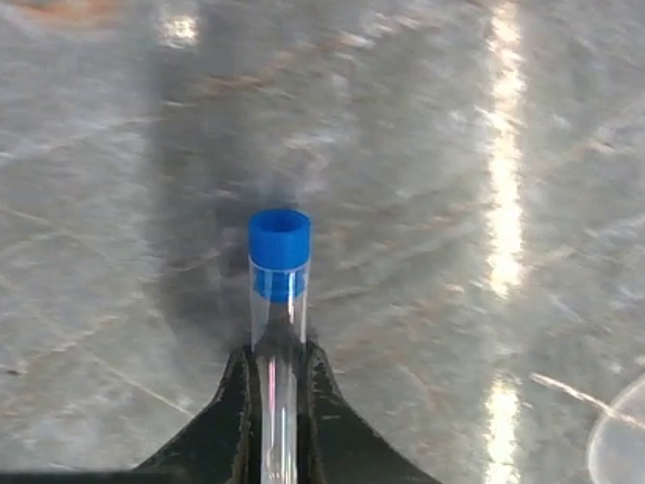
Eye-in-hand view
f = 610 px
Query: what depth is the spot at (356, 338) at
Report lengths in millimetres. No need to be exact.
Result: Approx. 148 mm
Query: The spot at (167, 32) is how far from the camera? Report lengths in millimetres. No need to be exact.
Result: Approx. 113 mm
Query: how far away is the spot at (174, 359) from the camera in this shot
Report lengths in millimetres. No need to be exact.
Result: Approx. 147 mm
